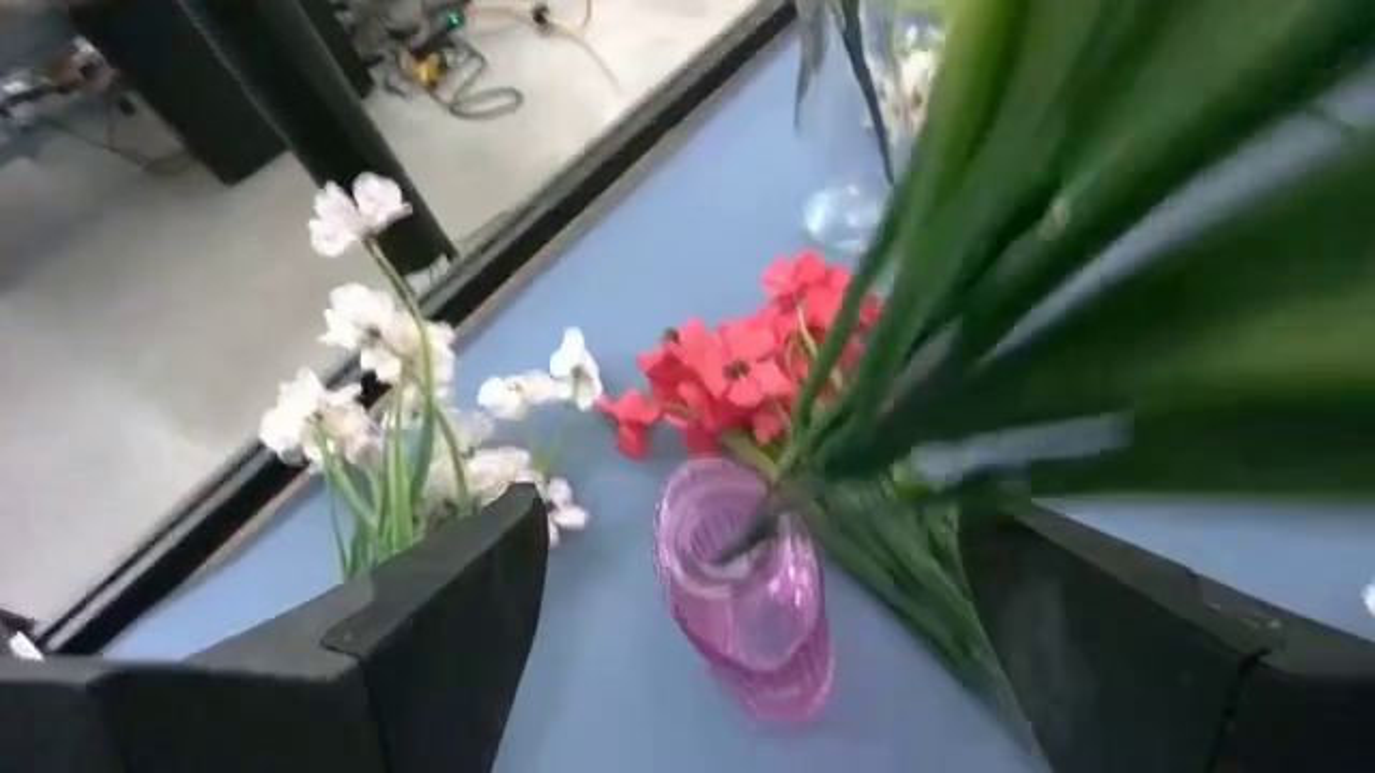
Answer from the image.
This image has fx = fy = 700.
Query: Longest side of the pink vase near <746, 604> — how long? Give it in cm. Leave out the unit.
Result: 8.7
